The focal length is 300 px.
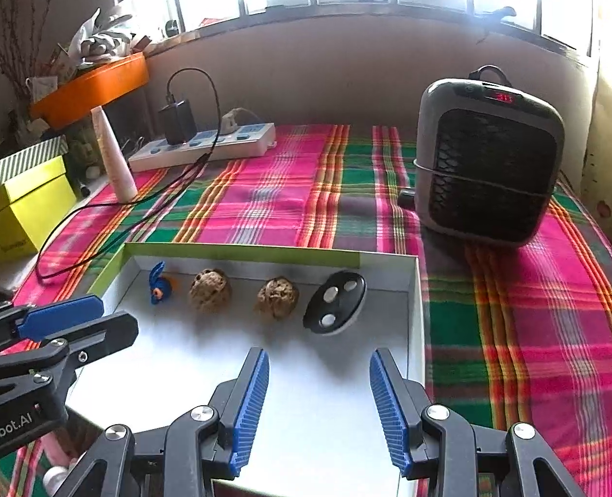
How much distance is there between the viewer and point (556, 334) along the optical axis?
155 millimetres

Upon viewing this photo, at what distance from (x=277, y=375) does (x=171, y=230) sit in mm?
204

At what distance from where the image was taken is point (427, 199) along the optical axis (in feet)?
0.727

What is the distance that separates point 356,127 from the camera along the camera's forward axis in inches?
18.06

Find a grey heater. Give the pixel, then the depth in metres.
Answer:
(486,164), 0.181 metres

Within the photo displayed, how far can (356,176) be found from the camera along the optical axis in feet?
1.092

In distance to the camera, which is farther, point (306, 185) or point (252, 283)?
point (306, 185)

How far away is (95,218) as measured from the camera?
35.4cm

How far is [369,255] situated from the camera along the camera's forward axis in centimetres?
18.6

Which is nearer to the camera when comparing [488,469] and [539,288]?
[488,469]

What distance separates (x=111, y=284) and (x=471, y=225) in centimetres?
30.2

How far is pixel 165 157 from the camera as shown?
16.83 inches

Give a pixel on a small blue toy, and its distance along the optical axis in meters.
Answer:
(159, 286), 0.210 meters

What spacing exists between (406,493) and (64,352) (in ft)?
0.493

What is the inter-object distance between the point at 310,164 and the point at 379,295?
8.64 inches

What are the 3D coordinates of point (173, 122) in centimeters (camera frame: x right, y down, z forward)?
(-20.8, -20.4, 41.0)

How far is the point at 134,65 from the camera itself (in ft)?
1.462

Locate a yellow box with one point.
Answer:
(13, 213)

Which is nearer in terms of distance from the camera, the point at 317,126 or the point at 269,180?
the point at 269,180

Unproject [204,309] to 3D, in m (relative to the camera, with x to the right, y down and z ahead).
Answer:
(-0.071, 0.041, 0.196)

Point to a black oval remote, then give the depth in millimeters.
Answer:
(334,303), 177 millimeters
